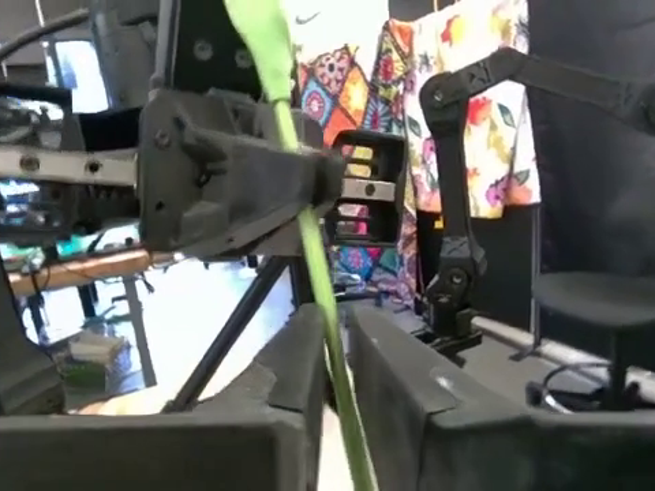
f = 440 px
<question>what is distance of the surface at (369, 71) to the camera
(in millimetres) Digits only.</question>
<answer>2697</answer>
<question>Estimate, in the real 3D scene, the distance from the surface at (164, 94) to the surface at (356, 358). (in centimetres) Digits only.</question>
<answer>11.9</answer>
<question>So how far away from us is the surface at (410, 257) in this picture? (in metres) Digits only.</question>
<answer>2.777</answer>
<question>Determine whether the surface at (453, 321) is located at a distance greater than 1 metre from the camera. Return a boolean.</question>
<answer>false</answer>
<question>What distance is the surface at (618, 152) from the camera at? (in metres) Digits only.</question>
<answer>1.692</answer>
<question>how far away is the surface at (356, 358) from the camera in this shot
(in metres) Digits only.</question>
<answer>0.090</answer>
